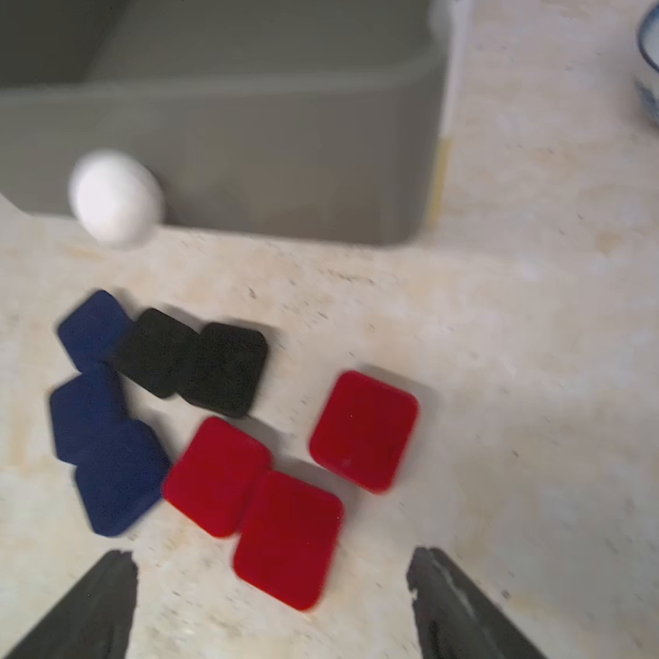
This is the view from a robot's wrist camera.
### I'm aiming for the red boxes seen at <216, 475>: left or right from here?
left

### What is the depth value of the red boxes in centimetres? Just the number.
24.0

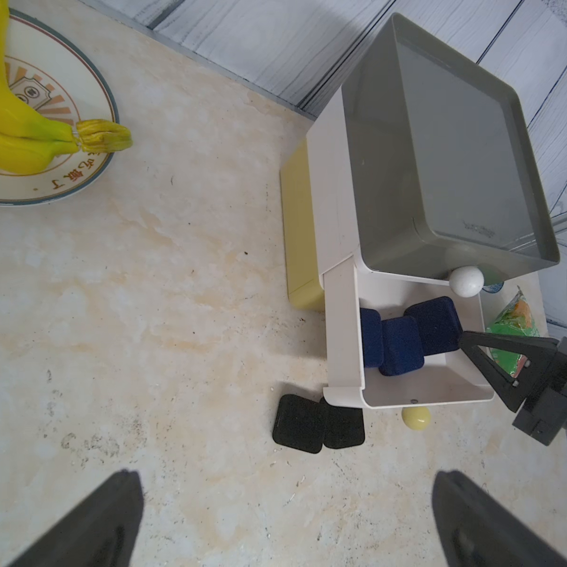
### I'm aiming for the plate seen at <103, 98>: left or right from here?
left

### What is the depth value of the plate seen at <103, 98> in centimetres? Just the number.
34.0

